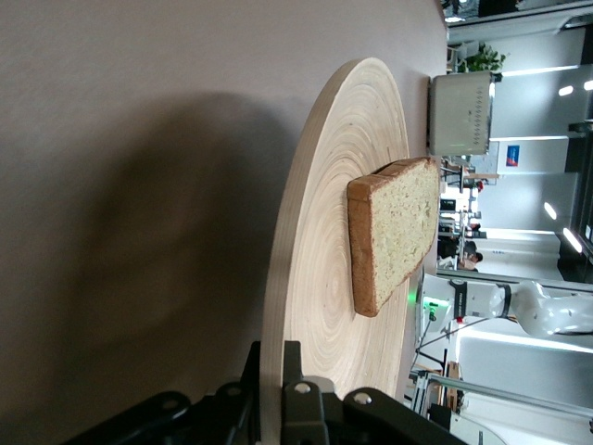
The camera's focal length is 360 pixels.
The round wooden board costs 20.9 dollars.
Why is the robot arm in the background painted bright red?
It isn't red; it's white.

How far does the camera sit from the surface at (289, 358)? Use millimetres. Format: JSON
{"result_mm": 144}

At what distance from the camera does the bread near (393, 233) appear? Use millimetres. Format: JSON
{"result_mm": 287}

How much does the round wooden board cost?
The round wooden board costs 20.9 dollars.

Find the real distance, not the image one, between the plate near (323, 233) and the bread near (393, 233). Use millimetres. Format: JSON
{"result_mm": 91}

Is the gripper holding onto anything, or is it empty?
It is gripping the edge of the round wooden plate.

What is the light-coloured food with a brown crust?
It is a slice of bread.

